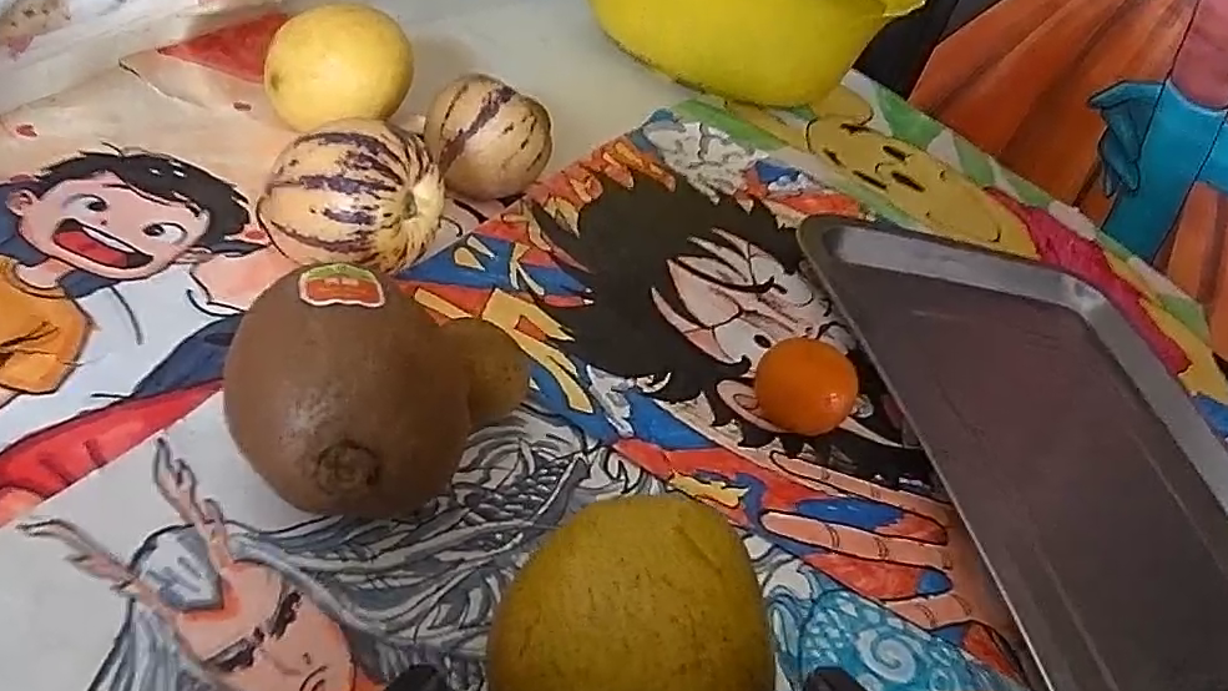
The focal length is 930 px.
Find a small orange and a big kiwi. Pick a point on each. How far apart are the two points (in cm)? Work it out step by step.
Small orange: pixel (807, 386), depth ≈ 28.8 cm
Big kiwi: pixel (339, 392), depth ≈ 17.9 cm
Gap across the image ≈ 11.5 cm
Depth gap = 28.8 − 17.9 = 10.9 cm
Total distance = √(gap across the image² + depth gap²) = √(11.5² + 10.9²) = 15.8 cm
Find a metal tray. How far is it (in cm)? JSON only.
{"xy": [1069, 467], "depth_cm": 34.7}
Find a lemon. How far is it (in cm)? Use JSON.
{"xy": [339, 67], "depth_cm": 31.0}
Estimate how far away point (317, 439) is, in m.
0.178
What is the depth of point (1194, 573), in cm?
32.4
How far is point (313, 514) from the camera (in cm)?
19.0
